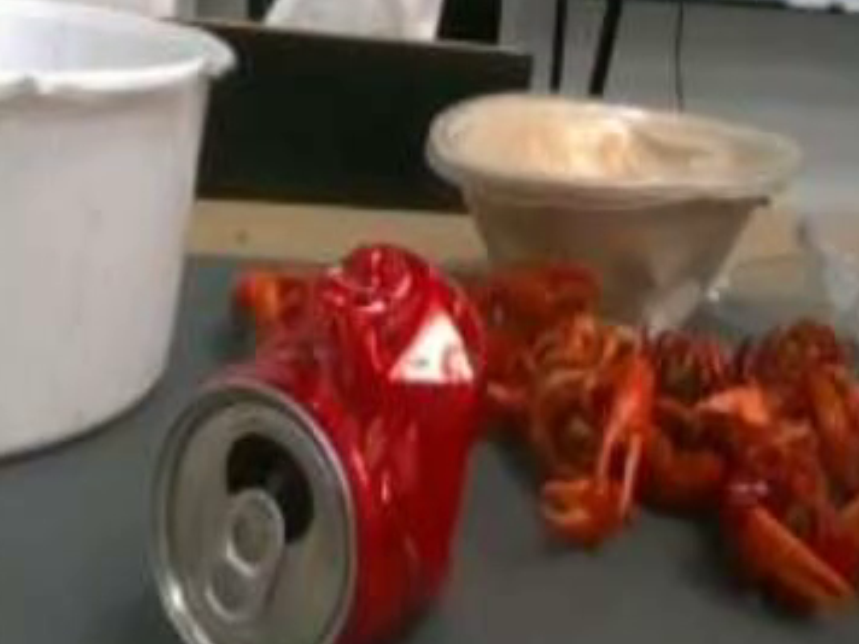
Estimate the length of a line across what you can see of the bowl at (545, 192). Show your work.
Real size ≈ 12.7 cm
Endpoints: (432, 167), (740, 237)
Size in pixels = √((740 − 432)² + (237 − 167)²) = 316 px
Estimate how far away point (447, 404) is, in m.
0.325
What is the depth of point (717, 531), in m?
0.366
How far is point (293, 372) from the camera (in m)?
0.258
